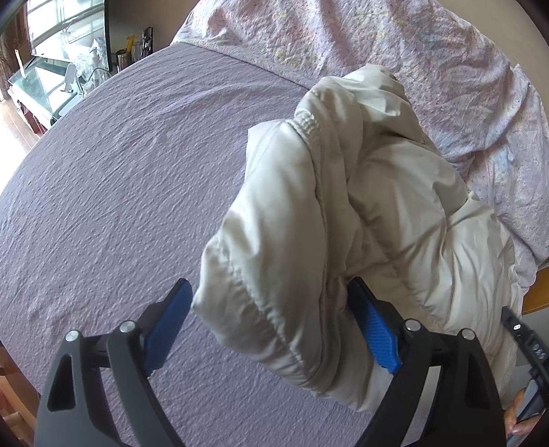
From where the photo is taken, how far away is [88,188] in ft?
0.504

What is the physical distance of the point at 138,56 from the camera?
458 mm

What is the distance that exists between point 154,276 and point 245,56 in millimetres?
324

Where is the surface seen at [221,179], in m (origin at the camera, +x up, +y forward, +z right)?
(0.040, 0.194, -0.048)

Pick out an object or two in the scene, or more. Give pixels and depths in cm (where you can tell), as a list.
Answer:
- lilac bed (128, 169): 17.2 cm
- cream jacket (360, 218)

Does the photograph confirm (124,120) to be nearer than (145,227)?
No

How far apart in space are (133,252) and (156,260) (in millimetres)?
21

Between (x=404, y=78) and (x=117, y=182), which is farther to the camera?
(x=404, y=78)

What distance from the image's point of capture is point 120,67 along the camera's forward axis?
437 millimetres

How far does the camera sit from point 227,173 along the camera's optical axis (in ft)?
0.650

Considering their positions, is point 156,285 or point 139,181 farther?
point 139,181

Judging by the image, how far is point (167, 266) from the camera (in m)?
0.154

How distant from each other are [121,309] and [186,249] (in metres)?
0.075

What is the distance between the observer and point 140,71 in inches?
8.91

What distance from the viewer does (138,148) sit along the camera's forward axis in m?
0.182

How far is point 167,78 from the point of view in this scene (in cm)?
23.0

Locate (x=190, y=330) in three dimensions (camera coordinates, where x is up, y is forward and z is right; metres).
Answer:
(-0.080, 0.142, -0.062)

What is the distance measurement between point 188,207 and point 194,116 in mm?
114
